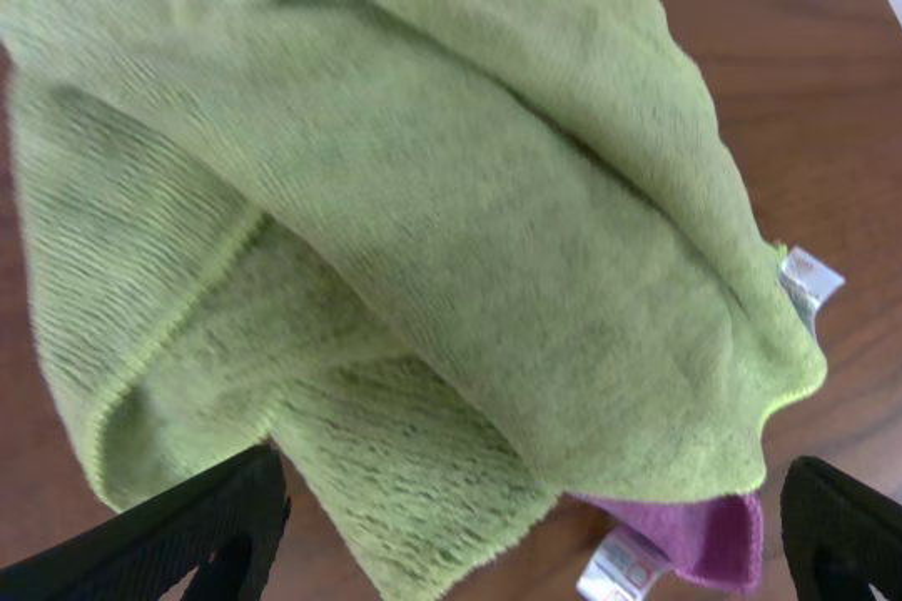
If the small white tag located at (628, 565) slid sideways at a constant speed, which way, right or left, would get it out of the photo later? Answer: Left
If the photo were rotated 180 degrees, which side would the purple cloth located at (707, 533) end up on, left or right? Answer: Left
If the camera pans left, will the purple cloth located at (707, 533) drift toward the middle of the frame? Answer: No
